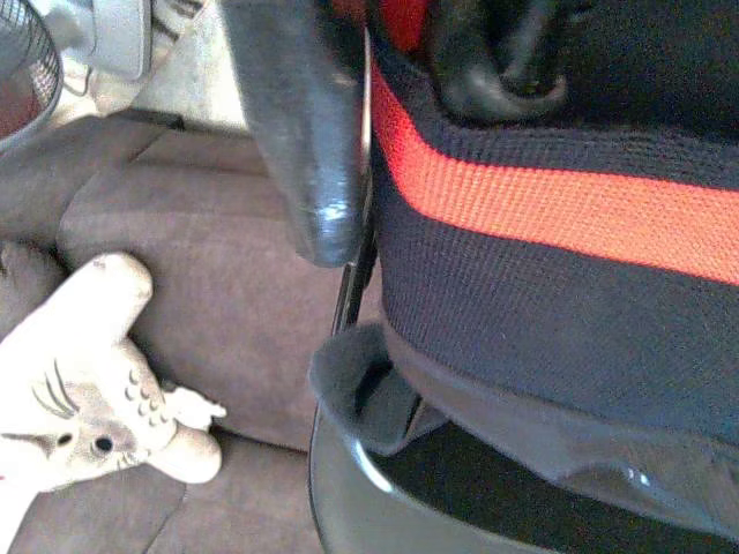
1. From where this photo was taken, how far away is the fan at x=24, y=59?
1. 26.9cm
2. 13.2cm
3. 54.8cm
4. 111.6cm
3.
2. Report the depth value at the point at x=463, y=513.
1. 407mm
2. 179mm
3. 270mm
3.
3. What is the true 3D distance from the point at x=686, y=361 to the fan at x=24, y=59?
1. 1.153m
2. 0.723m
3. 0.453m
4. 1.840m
2.
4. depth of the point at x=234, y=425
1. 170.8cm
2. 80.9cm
2.
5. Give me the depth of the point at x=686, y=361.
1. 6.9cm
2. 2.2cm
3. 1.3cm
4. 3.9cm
1.
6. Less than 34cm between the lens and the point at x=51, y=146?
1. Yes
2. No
2.
